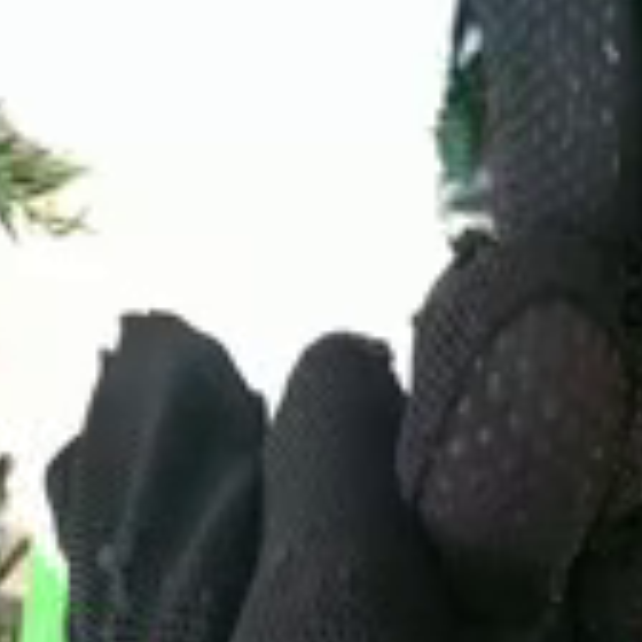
Could you tell me how far apart the spot at (169,249) and the spot at (14,266) really are, in millimeters? Answer in a sentence.
The direct distance between the spot at (169,249) and the spot at (14,266) works out to 54 millimeters.

Looking at this photo, what's the depth of the spot at (14,266), in millimeters? Answer in a sentence.
Relative to the camera, the spot at (14,266) sits at a depth of 213 millimeters.

Less than 300 millimeters between the lens and the spot at (174,83)? True or false?
True.

